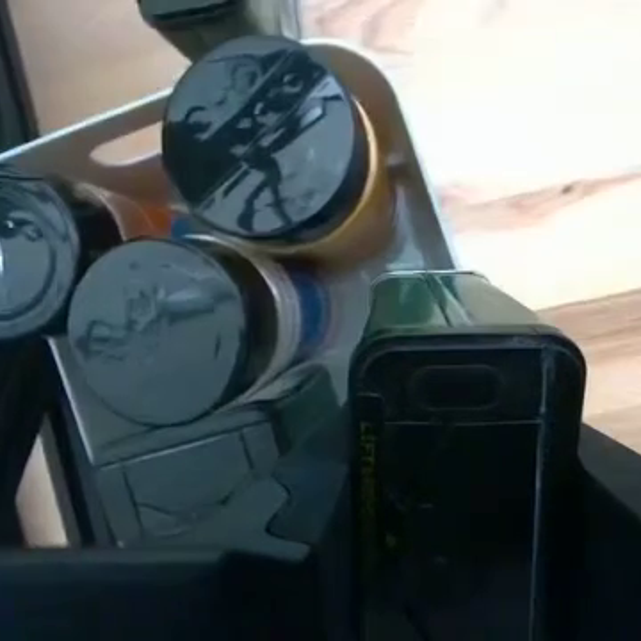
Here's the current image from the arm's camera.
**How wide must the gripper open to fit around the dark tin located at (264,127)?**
about 1.8 in

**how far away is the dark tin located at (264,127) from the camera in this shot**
about 5.0 in

